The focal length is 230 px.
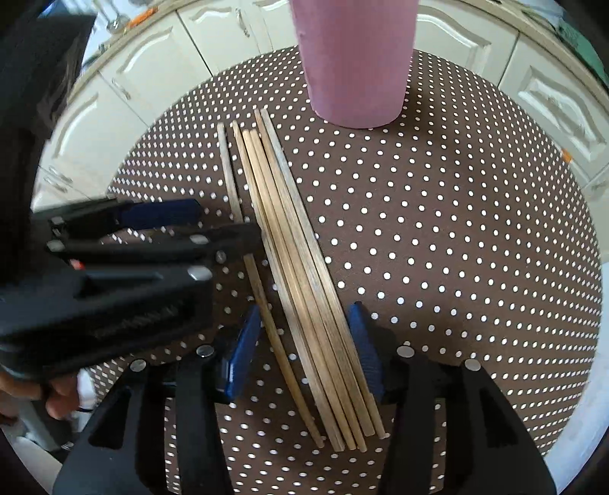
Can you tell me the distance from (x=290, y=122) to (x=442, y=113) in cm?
11.3

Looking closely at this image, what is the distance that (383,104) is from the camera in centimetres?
12.2

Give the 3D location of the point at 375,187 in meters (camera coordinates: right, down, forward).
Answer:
(0.039, -0.033, 0.121)

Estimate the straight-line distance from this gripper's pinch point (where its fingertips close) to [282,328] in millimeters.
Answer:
21

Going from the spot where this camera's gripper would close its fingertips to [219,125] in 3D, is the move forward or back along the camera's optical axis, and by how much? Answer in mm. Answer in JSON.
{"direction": "forward", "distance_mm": 29}

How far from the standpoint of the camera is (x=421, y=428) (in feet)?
0.131

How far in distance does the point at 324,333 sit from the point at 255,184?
93 mm

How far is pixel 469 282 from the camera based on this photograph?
9.8 centimetres

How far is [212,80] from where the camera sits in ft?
0.616

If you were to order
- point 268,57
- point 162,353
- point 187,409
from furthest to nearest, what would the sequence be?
point 268,57 → point 162,353 → point 187,409

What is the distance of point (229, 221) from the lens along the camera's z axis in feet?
0.436

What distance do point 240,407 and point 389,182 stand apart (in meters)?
0.149

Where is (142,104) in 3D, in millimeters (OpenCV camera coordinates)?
(-701, -623, 695)

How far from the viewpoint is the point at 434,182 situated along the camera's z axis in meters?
0.116

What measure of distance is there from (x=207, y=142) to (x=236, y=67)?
0.115 meters

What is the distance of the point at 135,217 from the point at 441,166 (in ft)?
0.572

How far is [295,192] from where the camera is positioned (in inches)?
5.02

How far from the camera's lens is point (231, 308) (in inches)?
4.68

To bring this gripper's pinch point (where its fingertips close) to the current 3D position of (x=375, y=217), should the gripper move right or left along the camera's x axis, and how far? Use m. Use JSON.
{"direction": "right", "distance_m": 0.036}

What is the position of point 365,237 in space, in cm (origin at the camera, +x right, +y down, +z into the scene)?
(3.1, -0.5, 11.5)

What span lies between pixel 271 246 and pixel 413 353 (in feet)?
0.278

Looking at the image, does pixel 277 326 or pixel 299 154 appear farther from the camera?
pixel 299 154

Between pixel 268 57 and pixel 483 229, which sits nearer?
pixel 483 229

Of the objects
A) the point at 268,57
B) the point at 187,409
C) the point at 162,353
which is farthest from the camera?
the point at 268,57

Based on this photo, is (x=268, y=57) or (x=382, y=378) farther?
(x=268, y=57)

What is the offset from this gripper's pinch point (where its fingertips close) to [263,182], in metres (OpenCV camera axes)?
(-0.025, -0.075, 0.004)

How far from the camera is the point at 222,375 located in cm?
6.4
